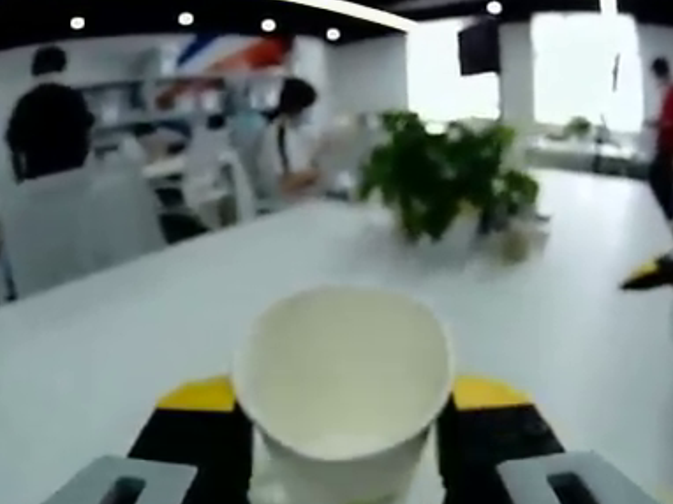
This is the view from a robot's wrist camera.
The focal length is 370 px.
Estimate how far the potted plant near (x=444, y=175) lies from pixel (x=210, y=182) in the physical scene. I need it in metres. Roughly 2.33 metres.
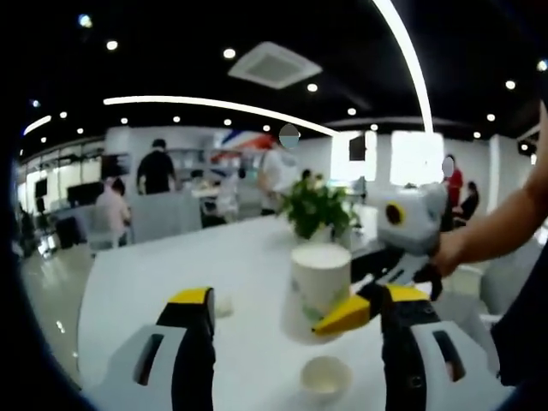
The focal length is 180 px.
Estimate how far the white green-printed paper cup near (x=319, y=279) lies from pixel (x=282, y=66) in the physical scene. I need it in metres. Roughly 2.48 metres.
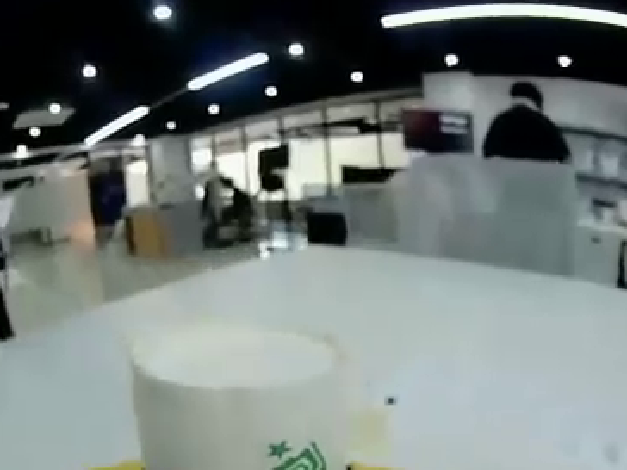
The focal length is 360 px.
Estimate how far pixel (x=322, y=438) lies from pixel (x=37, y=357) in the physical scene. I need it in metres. Roughly 0.46 metres.
